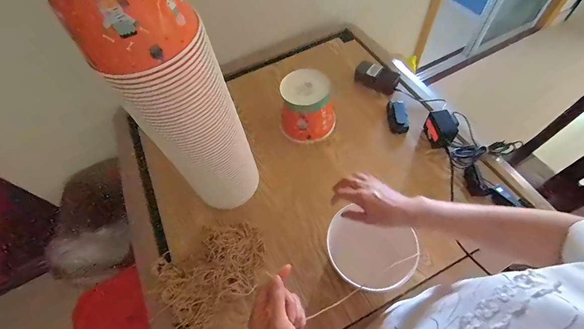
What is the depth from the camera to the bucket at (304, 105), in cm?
78.2
